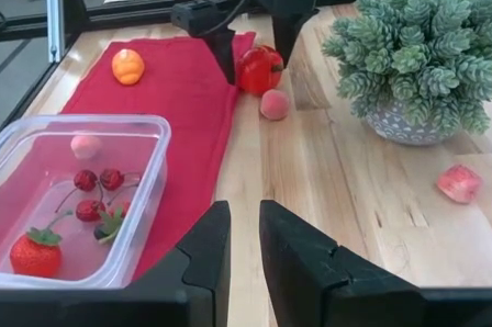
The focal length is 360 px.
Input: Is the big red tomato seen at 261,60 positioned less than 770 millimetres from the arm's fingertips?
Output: Yes
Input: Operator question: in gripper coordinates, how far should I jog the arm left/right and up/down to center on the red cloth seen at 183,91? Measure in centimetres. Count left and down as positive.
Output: +4.6, +3.5
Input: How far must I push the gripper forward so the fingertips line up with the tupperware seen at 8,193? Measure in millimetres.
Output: 198
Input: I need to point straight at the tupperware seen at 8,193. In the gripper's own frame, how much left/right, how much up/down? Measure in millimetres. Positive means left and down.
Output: +200, +97
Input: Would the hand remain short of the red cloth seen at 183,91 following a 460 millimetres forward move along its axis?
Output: No
